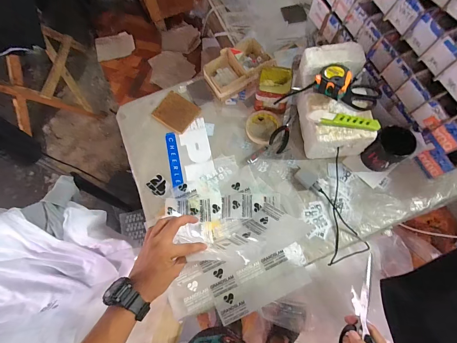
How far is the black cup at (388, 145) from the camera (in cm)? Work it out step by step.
Endpoints: (362, 163), (412, 131)
Physical size: about 14.1 cm
Apparent size = sqrt((412 - 362)^2 + (163 - 131)^2) = 59 px
Focal length: about 260 px
Depth = focal length * physical size / apparent size = 260 * 14.1 / 59 = 62.1 cm
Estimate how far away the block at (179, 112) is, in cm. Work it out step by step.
Endpoints: (160, 101), (191, 123)
Physical size: about 10.8 cm
Apparent size = sqrt((191 - 160)^2 + (123 - 101)^2) = 38 px
Depth = focal length * physical size / apparent size = 260 * 10.8 / 38 = 73.9 cm
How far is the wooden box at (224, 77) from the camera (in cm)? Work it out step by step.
Endpoints: (224, 48), (223, 100)
Physical size: about 14.9 cm
Apparent size = sqrt((224 - 223)^2 + (100 - 48)^2) = 52 px
Depth = focal length * physical size / apparent size = 260 * 14.9 / 52 = 74.5 cm
